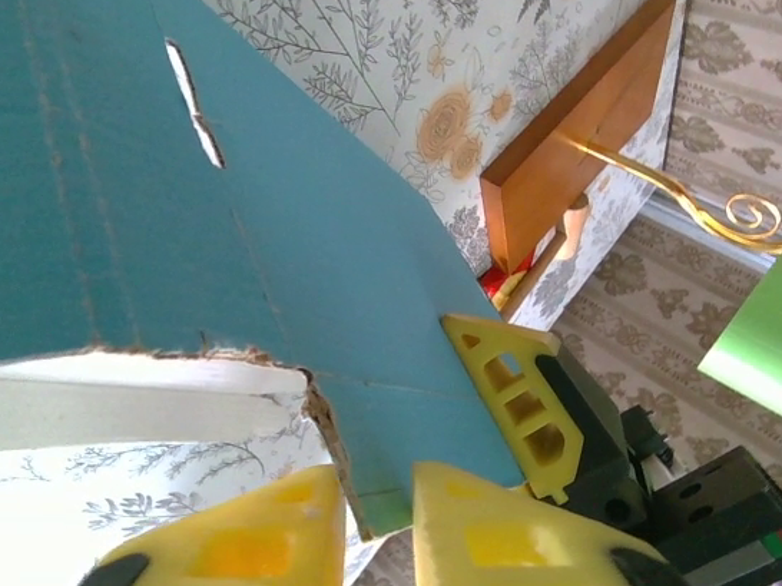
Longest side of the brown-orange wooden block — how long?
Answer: Roughly 221 millimeters at its longest.
